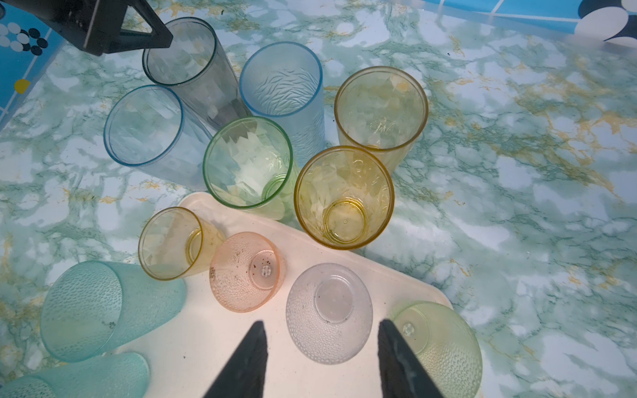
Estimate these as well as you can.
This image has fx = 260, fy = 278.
distance from camera to the point at (571, 242)?
A) 31.5 centimetres B) 17.9 centimetres
A
Straight-line distance, the point at (55, 113) to the point at (571, 242)?
A) 79.4 centimetres B) 19.9 centimetres C) 31.5 centimetres D) 50.1 centimetres
A
With the point at (325, 250) as zero, what's the depth of the point at (55, 113)?
A) 20.7 centimetres B) 10.9 centimetres
B
